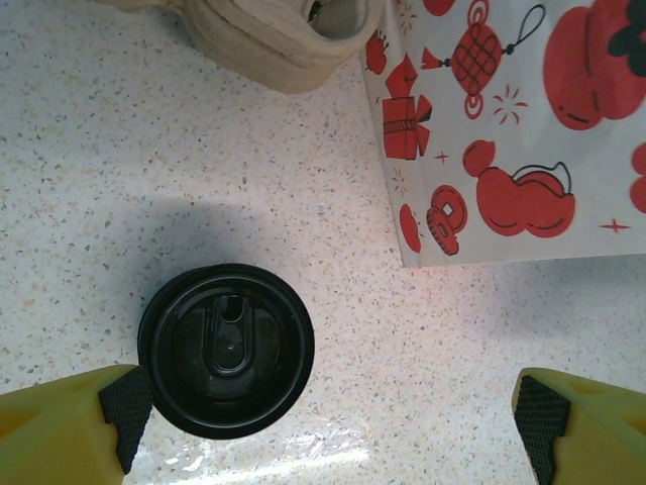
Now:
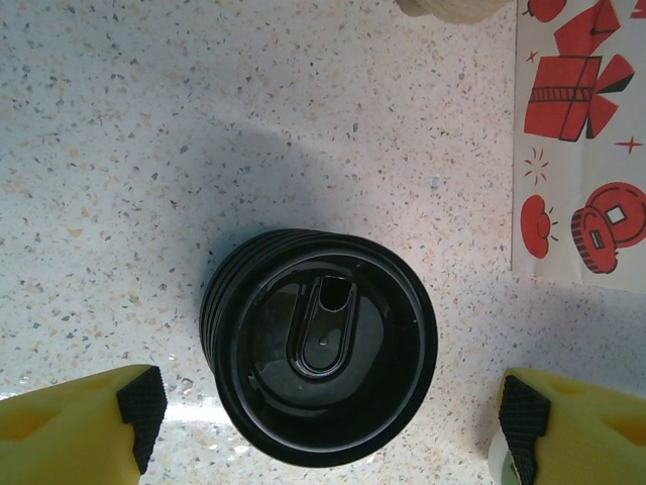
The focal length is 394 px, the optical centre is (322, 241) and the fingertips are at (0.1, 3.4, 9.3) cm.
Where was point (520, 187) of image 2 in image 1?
[394, 199]
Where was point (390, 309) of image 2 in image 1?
[280, 314]
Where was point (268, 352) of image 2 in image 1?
[188, 361]
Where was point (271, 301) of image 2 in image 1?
[184, 323]
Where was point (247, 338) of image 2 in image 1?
[170, 354]
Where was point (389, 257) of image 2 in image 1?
[262, 273]
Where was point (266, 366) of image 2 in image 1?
[188, 372]
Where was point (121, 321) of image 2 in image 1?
[77, 365]
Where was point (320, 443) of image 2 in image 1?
[238, 420]
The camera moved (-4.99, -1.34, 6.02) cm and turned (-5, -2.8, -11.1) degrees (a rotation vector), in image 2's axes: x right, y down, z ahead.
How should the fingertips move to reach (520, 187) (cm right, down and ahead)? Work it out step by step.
Same point in image 1: (394, 199)
Lens distortion: small
Corrected for the turn = (394, 199) rotated by (5, 2.8, 11.1) degrees = (425, 180)
Shift in x = 425 - 520 = -95 px
Pixels from centre = 425 - 322 = 103 px
Depth = (focal length × move right - pixels from centre × move ahead) / shift = (394 × (-4.99) - 103 × 6.02) / (-95) = (-1966.06 - 620.06) / (-95) = -2586.12 / (-95) = 27.2 cm
Right of the camera = (x - centre x) × depth / focal length = (520 - 322) × 27.2 / 394 = 13.7 cm
Down from the camera = (y - centre y) × depth / focal length = (187 - 241) × 27.2 / 394 = -3.7 cm
Offset = (right, down, depth) - fingertips = (13.7, -3.7, 27.2) - (0.1, 3.4, 9.3) = (13.6, -7.1, 17.9) cm
Between the fingers? no
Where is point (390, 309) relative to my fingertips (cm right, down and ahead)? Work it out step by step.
Same point in image 1: (280, 314)
Lens distortion: small
Corrected for the turn = (280, 314) rotated by (5, 2.8, 11.1) degrees = (290, 271)
Shift in x = 290 - 390 = -100 px
Pixels from centre = 290 - 322 = -32 px
Depth = (focal length × move right - pixels from centre × move ahead) / shift = (394 × (-4.99) - (-32) × 6.02) / (-100) = (-1966.06 - (-192.64)) / (-100) = -1773.42 / (-100) = 17.7 cm
Right of the camera = (x - centre x) × depth / focal length = (390 - 322) × 17.7 / 394 = 3.1 cm
Down from the camera = (y - centre y) × depth / focal length = (309 - 241) × 17.7 / 394 = 3.1 cm
Offset = (right, down, depth) - fingertips = (3.1, 3.1, 17.7) - (0.1, 3.4, 9.3) = (3.0, -0.3, 8.4) cm
Between the fingers? no
